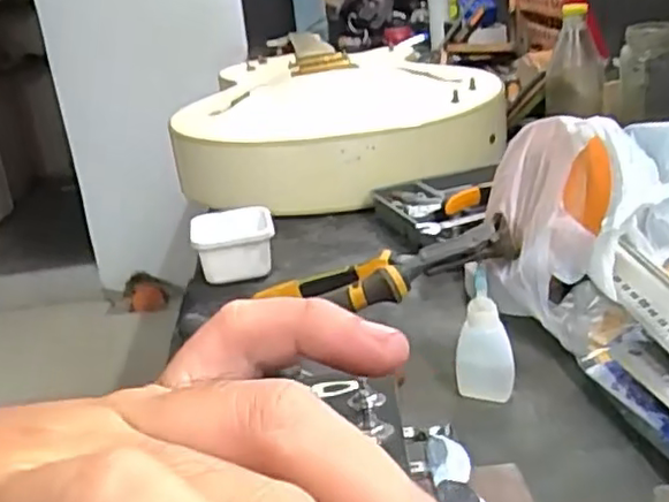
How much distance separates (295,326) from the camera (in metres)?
0.182

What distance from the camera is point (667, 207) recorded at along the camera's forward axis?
0.464 meters

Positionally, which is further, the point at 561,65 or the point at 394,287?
the point at 561,65

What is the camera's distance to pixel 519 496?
34.1 centimetres

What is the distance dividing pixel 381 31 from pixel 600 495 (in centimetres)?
157.2

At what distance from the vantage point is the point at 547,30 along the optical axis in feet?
3.986

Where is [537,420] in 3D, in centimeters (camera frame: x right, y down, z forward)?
(11.9, 9.9, 43.3)

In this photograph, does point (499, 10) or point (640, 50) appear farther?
point (499, 10)

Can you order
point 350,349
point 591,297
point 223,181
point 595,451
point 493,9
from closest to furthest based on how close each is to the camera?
point 350,349 → point 595,451 → point 591,297 → point 223,181 → point 493,9

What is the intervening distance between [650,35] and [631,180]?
0.493 m

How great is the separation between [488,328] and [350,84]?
22.21 inches

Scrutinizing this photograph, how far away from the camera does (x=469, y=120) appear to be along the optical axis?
77.0 cm

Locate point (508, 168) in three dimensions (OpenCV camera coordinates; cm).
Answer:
(13.1, -6.3, 54.7)

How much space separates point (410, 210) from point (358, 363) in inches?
20.35

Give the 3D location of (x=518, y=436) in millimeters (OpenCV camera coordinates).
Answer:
(105, 106, 423)

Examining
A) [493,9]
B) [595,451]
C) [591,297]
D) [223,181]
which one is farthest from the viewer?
[493,9]

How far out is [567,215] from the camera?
0.468 metres

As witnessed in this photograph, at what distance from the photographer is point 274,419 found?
146 mm

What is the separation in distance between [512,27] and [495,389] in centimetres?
104.8

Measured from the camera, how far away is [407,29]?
1.717 metres

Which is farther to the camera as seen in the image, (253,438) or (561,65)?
(561,65)

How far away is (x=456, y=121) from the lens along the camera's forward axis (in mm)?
763

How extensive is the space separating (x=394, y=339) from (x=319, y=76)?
832mm
